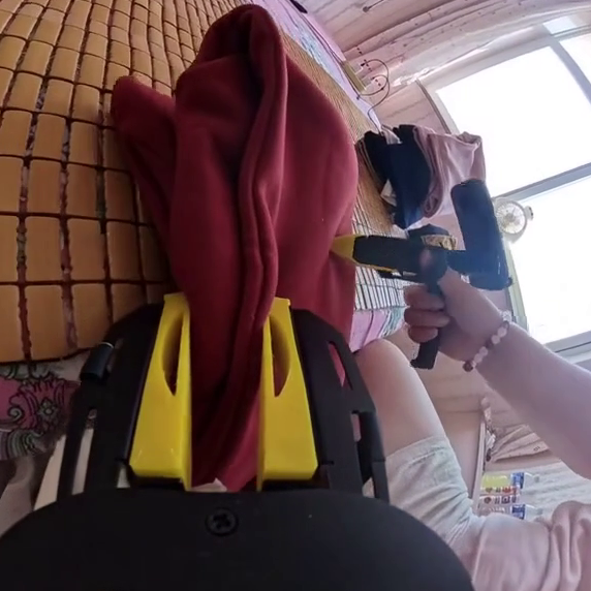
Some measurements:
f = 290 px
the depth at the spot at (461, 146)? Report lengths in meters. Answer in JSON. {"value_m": 0.681}
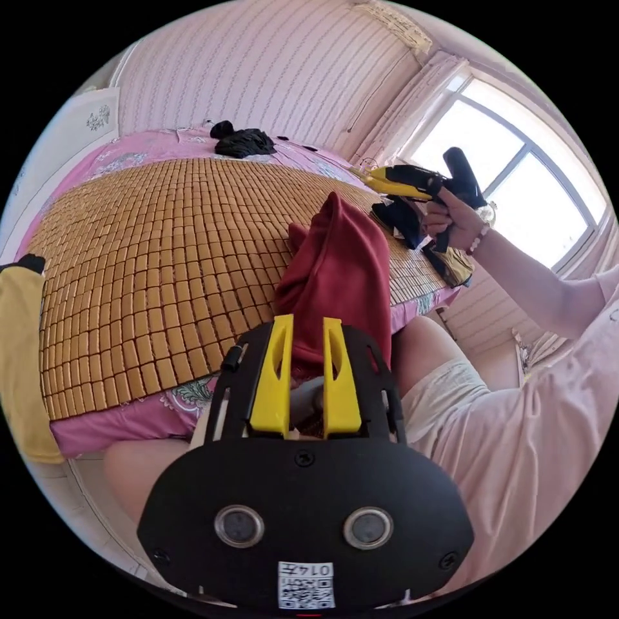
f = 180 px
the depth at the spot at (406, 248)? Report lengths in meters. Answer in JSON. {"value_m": 0.702}
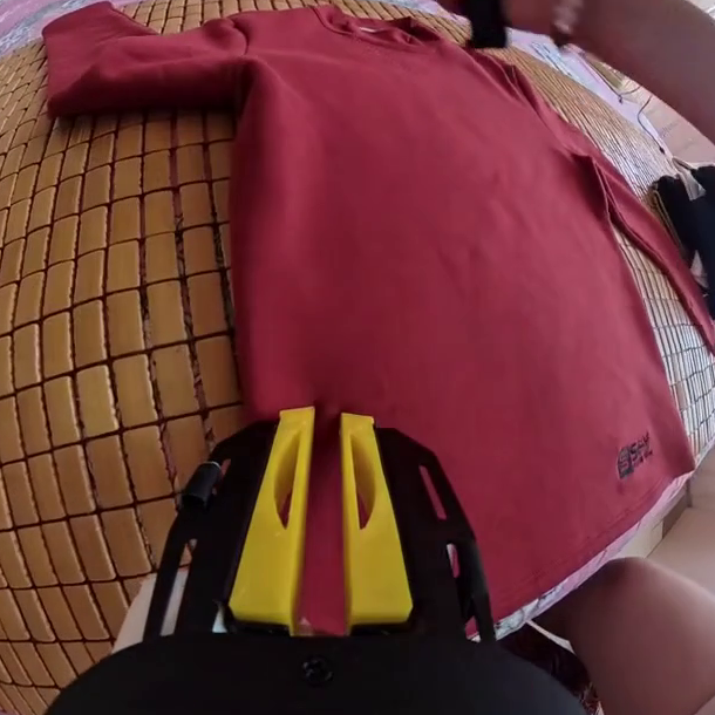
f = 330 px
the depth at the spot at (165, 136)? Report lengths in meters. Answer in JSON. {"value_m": 0.193}
